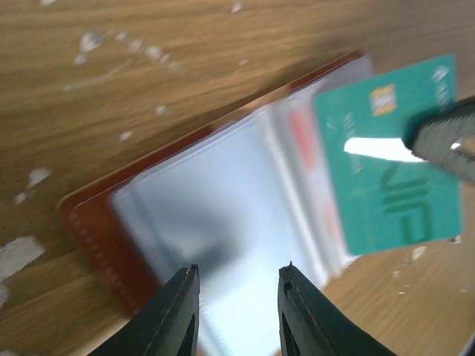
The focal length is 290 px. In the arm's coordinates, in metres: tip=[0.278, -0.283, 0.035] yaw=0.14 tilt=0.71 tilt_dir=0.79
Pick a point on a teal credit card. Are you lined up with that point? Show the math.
Teal credit card: pixel (398, 200)
Going straight down, the gripper lands at: (214, 271)
Gap right in the picture ≈ 0.086 m
Gap up in the picture ≈ 0.022 m
Picture right, in the arm's axes = (cos(yaw), sin(yaw)) = (cos(0.14), sin(0.14)) = (0.990, 0.140)
Picture up, in the arm's axes = (-sin(yaw), cos(yaw)) = (-0.140, 0.990)
Move = gap right * picture right + gap up * picture up = 0.086 * (0.990, 0.140) + 0.022 * (-0.140, 0.990) = (0.082, 0.034) m
Target = tip + move = (0.278, -0.283) + (0.082, 0.034) = (0.360, -0.249) m
Length of the move = sqrt(0.082^2 + 0.034^2) = 0.089 m
Lined up (within 0.02 m)? 0.089 >= 0.02, so no
